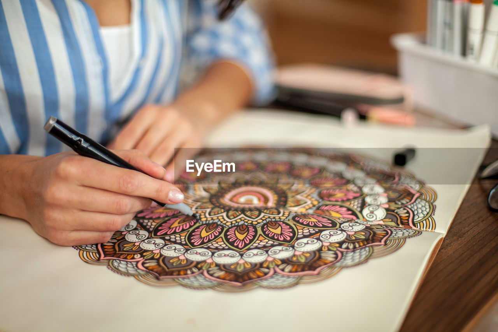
Question: What width must the gripper clear to close on the black marker on paper at (99, 154)? I need it in m.
Answer: Around 0.011 m

Question: Give the depth of the black marker on paper at (99, 154) relative to the camera. I need it in m.
Answer: Around 0.396 m

Question: What would the black marker on paper at (99, 154) measure tip to tip? I need it in m.
Answer: Around 0.135 m

